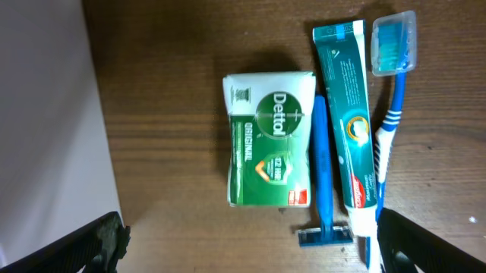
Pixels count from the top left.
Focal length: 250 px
Question: gap between jaw tips and the teal toothpaste tube at pixel [338, 38]? I need it in mm. A rough figure will do. Just the number.
Answer: 134

Question: In which direction and by how much should the end effector translate sideways to align with the blue ridged plastic handle at pixel [320, 112]? I need it in mm. A rough figure will do. Just the number. Count right as positive.
Answer: +52

Question: Forward distance along the tool axis, fingertips to the blue ridged plastic handle at pixel [320, 112]? I need it in mm. A rough figure will do. Just the number.
Answer: 85

Question: By how much, and which way, is the toothbrush at pixel [393, 38] off to the side of the gripper? I need it in mm. A rough figure will do. Just the number. Use signs: + is right.
Answer: +93

Question: depth from camera for the toothbrush at pixel [393, 38]
I need it in mm. A rough figure will do. Just the number.
Answer: 150

